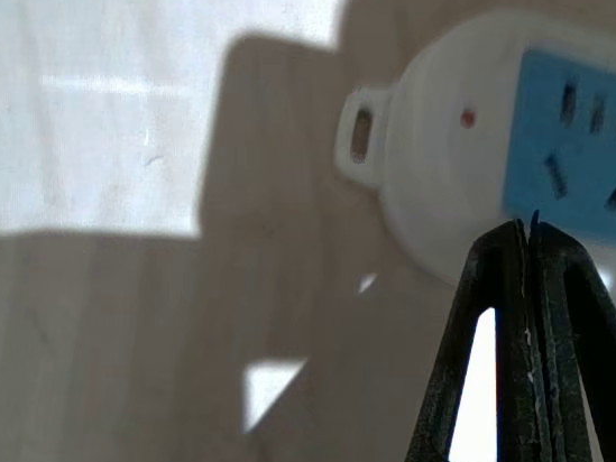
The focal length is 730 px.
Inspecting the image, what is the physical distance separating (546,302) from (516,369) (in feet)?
0.047

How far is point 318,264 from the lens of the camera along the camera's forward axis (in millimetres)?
161

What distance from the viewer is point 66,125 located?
0.162 metres

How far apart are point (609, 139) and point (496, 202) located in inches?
1.00

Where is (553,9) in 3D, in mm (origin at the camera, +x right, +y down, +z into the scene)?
(59, -54, 173)

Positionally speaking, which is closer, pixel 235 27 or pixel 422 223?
pixel 422 223

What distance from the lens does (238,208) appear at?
0.162 meters

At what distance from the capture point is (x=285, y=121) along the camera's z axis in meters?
0.165

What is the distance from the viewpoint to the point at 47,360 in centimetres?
15.3

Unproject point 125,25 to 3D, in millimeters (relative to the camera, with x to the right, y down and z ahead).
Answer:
(-36, -42, 166)

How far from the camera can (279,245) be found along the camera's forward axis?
161 millimetres

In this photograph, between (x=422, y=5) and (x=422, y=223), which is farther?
(x=422, y=5)

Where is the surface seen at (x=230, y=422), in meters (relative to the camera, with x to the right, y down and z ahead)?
(-0.015, 0.039, 0.155)

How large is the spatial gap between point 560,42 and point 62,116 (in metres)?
0.099

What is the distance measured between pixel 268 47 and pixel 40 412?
87 mm

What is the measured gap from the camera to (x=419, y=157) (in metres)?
0.136

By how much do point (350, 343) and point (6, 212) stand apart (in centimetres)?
7.1

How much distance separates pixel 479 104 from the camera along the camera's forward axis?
0.436 feet

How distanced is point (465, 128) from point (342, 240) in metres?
0.042

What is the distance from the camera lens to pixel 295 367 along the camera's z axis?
0.158 meters
